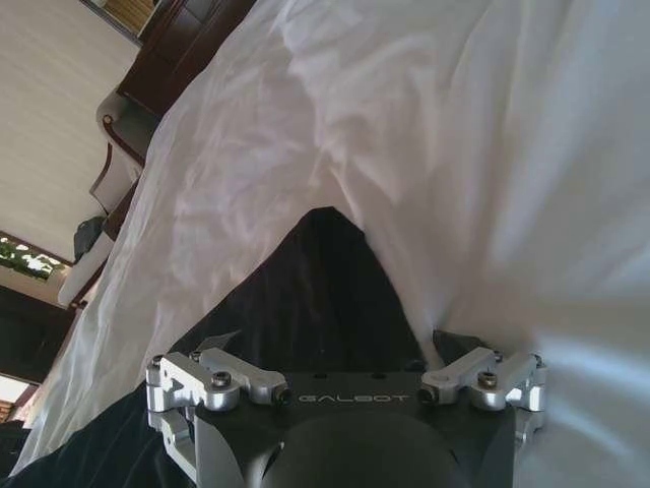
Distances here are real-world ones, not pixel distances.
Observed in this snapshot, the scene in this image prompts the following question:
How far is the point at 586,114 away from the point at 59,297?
4218 millimetres

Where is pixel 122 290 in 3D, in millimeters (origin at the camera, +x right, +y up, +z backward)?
(-292, -63, -581)

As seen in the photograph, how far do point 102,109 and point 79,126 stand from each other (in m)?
0.905

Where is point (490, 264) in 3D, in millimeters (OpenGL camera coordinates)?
(76, -8, -179)

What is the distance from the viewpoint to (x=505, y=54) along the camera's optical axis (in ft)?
0.703

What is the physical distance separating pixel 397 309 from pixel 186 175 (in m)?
0.606

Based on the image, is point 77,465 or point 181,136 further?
point 181,136

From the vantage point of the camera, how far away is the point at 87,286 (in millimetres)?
3468

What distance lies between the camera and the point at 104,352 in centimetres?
51.2

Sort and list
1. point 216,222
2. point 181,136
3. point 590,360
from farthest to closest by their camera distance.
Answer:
1. point 181,136
2. point 216,222
3. point 590,360

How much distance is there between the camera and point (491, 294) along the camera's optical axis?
175 mm

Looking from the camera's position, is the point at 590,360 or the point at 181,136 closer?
the point at 590,360

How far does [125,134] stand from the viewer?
9.203ft

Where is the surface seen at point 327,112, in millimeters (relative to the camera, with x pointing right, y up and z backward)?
(7, 139, -409)

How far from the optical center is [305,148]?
42.8cm

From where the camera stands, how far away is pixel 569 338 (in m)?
0.144

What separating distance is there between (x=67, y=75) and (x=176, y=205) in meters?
3.279

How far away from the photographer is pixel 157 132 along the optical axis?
1420 mm

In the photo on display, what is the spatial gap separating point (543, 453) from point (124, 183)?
3933 millimetres

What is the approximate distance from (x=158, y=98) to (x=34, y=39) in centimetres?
106.0

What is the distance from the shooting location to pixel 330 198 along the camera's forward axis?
1.049 feet

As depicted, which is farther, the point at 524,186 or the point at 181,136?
the point at 181,136

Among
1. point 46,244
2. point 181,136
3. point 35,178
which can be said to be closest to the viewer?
point 181,136
